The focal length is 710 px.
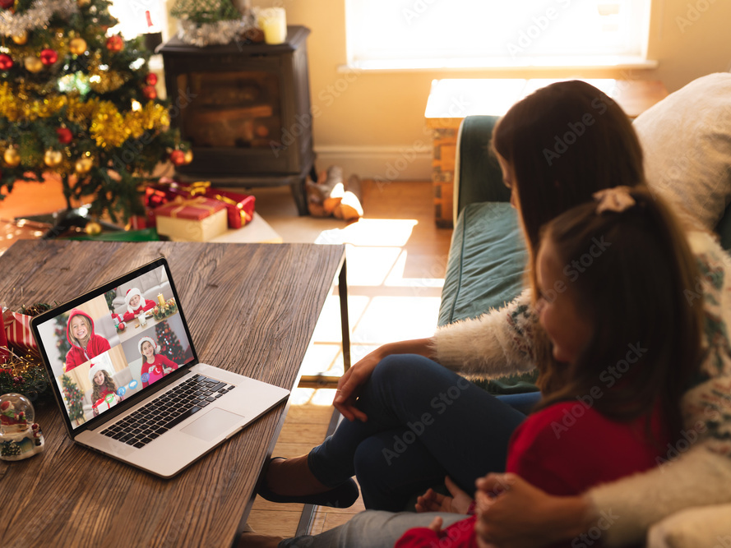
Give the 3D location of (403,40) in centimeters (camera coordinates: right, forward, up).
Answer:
(19, 359, 118)

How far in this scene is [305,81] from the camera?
3.40 meters

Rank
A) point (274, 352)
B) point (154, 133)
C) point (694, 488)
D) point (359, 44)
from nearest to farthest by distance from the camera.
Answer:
point (694, 488) → point (274, 352) → point (154, 133) → point (359, 44)

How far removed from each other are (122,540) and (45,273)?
3.16 feet

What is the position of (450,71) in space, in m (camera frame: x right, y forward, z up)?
(0.42, 3.50, 1.00)

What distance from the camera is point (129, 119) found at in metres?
2.78

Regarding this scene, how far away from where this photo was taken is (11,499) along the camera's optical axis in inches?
39.6

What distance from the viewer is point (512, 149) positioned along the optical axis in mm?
1175

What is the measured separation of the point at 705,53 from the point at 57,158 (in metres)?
2.86

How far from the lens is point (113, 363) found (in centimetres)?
119

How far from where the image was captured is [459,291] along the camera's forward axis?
182 cm

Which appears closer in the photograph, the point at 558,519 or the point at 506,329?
the point at 558,519

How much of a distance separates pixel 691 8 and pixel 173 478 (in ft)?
10.4

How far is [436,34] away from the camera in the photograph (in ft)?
11.7

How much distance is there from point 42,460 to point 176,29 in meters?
3.01

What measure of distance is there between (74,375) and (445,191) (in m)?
2.26

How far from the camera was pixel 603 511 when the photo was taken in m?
0.76

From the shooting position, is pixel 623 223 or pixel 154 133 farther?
pixel 154 133

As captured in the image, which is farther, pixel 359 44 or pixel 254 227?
pixel 359 44

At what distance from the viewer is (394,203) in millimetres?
3490

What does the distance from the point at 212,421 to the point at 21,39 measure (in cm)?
197

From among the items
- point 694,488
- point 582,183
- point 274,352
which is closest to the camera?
point 694,488

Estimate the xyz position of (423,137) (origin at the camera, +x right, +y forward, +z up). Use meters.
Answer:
(0.30, 3.69, 0.71)
